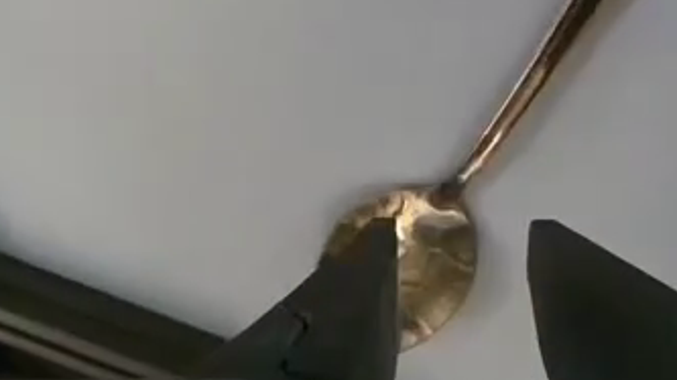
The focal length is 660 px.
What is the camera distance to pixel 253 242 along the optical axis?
0.663 feet

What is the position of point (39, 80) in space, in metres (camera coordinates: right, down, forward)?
(-0.079, -0.029, 0.180)

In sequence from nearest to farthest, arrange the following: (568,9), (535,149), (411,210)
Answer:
(568,9) < (535,149) < (411,210)

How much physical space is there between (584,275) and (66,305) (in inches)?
7.65

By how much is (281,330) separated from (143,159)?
13.2 centimetres

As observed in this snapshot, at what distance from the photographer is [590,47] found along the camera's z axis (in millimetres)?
130

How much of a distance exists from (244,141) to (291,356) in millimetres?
116

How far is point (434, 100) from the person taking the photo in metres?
0.150

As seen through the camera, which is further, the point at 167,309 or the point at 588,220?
the point at 167,309

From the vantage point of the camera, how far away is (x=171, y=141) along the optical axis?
0.182 m

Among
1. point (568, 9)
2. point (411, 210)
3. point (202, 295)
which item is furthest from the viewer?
point (202, 295)

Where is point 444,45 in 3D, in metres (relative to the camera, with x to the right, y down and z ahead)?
(0.023, -0.031, 0.139)

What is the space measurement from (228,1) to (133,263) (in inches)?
4.34

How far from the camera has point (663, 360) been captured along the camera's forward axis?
0.201 ft

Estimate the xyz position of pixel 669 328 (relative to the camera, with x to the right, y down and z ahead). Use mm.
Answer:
(34, 14, 66)

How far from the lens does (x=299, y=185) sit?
181 millimetres

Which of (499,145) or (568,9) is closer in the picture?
(568,9)

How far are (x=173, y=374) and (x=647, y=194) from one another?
0.158 meters

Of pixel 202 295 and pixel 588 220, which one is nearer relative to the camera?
pixel 588 220

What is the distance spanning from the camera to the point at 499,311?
19.4 centimetres

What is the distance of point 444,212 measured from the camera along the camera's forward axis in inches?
6.64

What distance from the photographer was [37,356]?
0.238m
